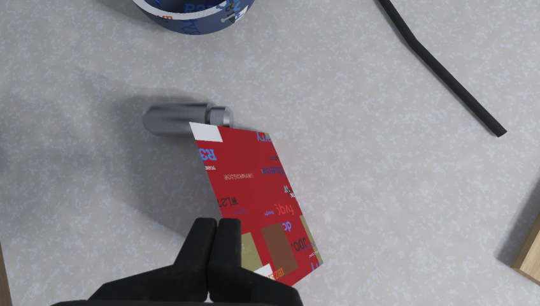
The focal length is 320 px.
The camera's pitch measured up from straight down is 15°.
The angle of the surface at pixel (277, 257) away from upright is 29°.
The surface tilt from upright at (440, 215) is 90°.
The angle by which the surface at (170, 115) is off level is 6°.
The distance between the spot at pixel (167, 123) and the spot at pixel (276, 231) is 9.3 cm.
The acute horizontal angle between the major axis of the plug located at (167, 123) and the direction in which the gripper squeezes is 2°.
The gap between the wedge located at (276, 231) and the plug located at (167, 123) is 0.6 cm.
